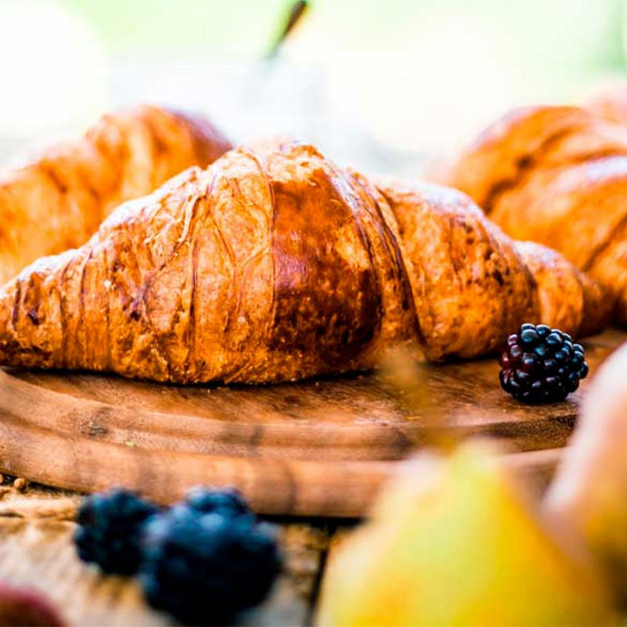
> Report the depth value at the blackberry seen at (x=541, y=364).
36.2 cm
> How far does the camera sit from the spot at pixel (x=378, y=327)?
39.0 cm
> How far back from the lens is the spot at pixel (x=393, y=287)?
39.0 cm
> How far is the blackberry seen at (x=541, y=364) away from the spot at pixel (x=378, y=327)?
4.9 cm
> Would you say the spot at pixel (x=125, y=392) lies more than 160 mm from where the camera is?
Yes
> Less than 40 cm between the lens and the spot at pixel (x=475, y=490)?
Yes
